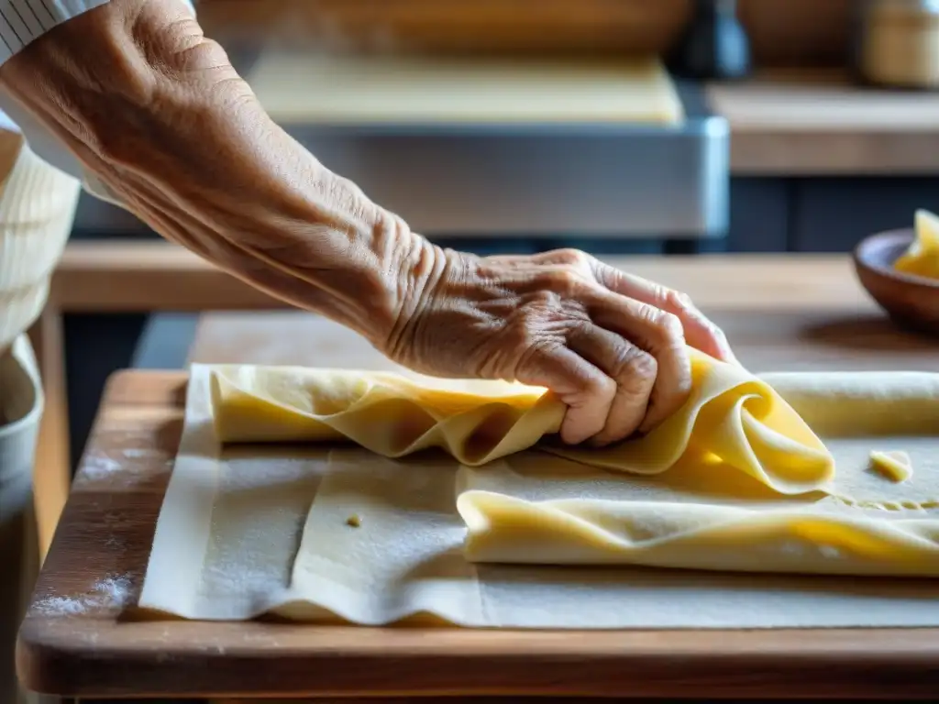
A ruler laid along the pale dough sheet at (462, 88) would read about 34.0 cm.
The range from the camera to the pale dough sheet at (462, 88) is 147.7 cm.
